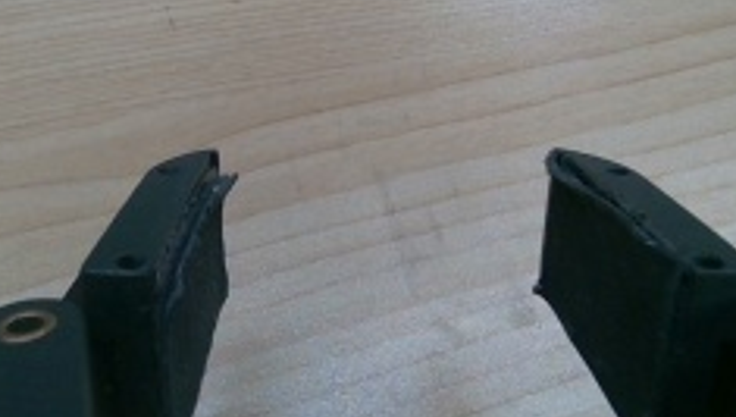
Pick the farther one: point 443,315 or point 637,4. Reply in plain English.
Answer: Point 637,4.
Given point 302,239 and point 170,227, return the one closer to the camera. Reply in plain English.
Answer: Point 170,227, by the look of it.
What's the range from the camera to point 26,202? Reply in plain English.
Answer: About 0.150m.
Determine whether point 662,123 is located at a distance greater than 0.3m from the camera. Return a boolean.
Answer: false
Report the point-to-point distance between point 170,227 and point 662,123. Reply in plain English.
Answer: Looks like 0.137m.
